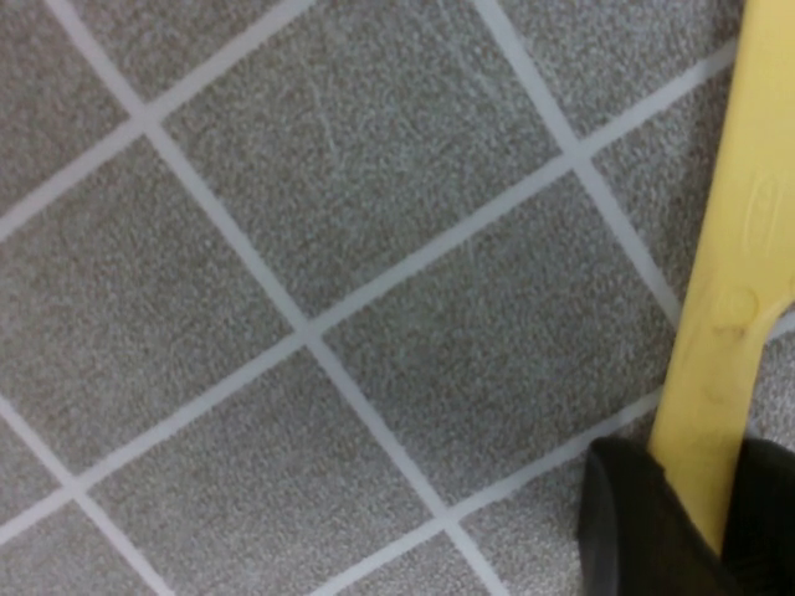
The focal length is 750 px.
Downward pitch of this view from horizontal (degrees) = 75
